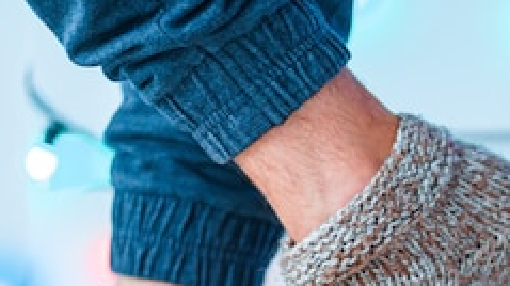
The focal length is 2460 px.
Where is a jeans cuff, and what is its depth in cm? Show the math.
Pixel: (257, 80)
Edge pixels: (186, 131), (329, 26)
Apparent size = √((329 − 186)² + (131 − 26)²) = 177 px
Physical size ≈ 9.2 cm
Distance from the camera = focal length × physical size ÷ apparent size = 2460 × 9.2 ÷ 177 = 127.9 cm
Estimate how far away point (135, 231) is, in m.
1.540
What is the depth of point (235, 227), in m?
1.544
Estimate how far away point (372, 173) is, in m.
1.334
